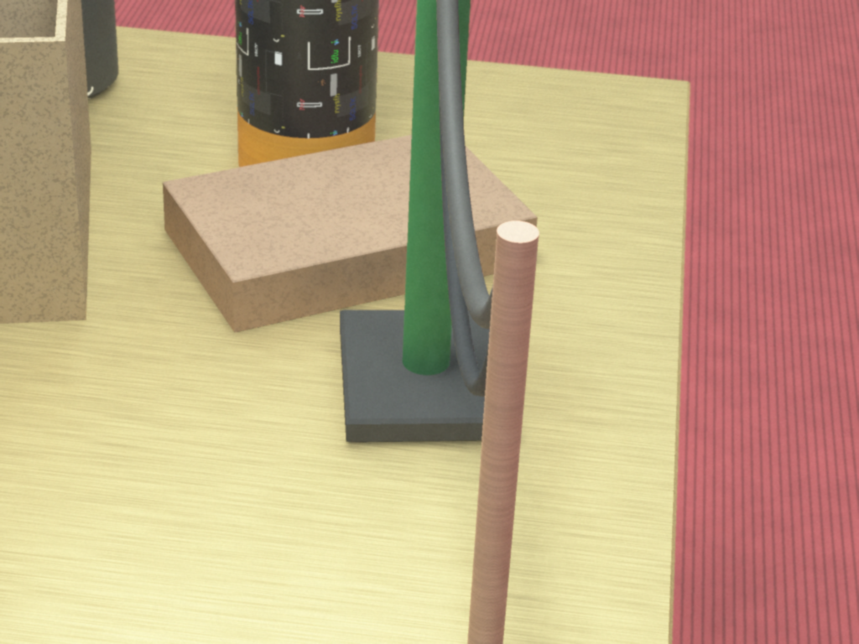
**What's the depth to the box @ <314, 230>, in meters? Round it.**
Somewhere near 1.04 meters.

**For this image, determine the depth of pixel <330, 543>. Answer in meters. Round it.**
0.86 meters from the camera.

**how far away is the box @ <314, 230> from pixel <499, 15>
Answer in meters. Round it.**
~2.26 meters

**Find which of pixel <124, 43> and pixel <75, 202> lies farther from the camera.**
Pixel <124, 43> lies farther out.

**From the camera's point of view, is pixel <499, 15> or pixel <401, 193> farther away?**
Pixel <499, 15> lies farther out.

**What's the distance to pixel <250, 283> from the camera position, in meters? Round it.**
Around 0.99 meters.

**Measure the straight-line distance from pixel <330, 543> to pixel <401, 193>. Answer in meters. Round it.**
Roughly 0.28 meters in a straight line.

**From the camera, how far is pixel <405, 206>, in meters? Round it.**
1.06 meters from the camera.

